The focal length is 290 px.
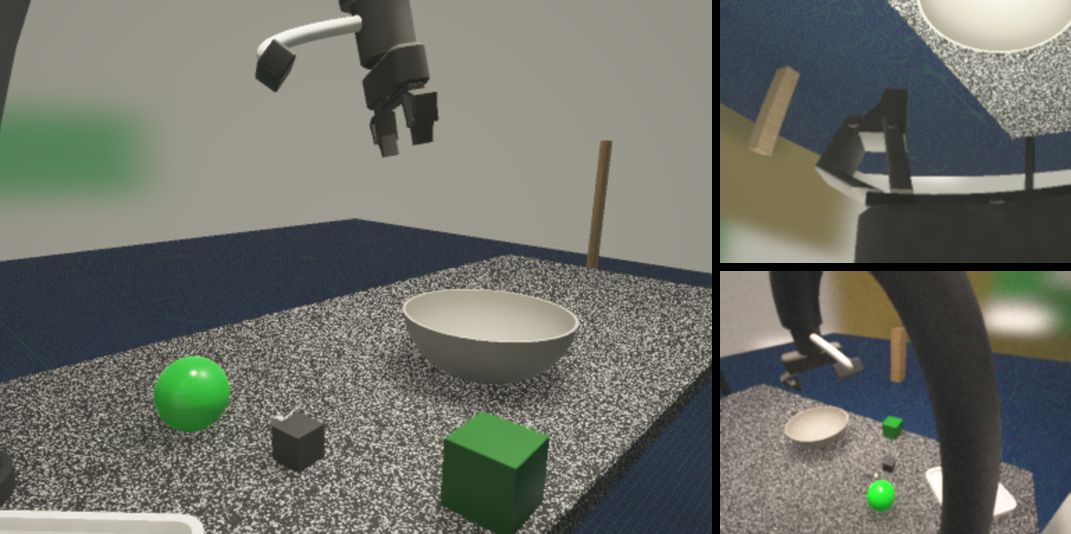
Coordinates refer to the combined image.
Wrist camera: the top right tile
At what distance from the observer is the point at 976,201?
0.318 feet

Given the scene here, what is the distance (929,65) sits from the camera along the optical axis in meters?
1.795

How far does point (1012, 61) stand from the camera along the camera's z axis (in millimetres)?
497

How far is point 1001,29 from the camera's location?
36.9cm

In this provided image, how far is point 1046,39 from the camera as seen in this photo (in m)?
0.327
